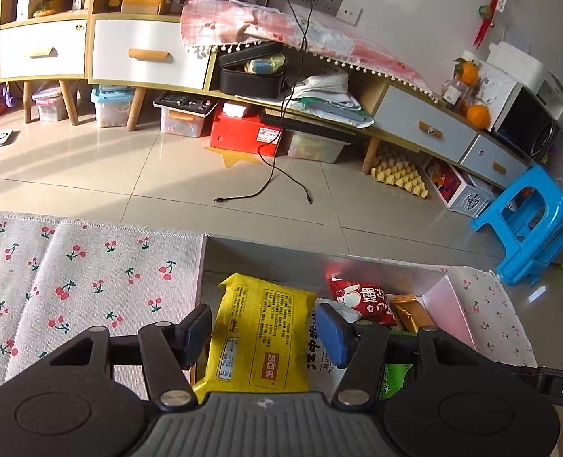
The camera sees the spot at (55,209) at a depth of 23.2 in.
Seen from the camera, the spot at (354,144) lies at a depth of 46.3 in.
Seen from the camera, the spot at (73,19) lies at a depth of 21.2 in.
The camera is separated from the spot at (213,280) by 8.7 in.
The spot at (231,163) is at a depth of 35.5 in.
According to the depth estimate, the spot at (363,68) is 31.0 in from the camera.
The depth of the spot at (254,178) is 34.9 in.
